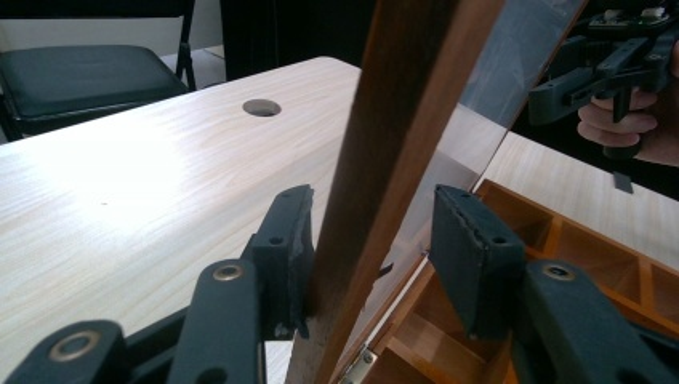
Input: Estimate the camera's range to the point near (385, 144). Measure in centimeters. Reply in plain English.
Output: Close to 5.1 centimeters.
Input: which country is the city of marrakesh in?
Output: marrakesh is in morocco.
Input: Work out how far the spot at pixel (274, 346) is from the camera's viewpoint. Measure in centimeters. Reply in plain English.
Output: Somewhere near 22.0 centimeters.
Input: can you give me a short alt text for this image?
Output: a dark gripper around the wooden edge of a clear-paneled lid on a compartmented wooden box, on a pale tabletop.
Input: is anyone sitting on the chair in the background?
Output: no, the chair's seat is empty.
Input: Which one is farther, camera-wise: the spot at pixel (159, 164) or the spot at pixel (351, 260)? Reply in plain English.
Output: Probably the spot at pixel (159, 164).
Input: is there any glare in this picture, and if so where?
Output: yes, there's a bright patch of glare on the left side of the light wood tabletop.
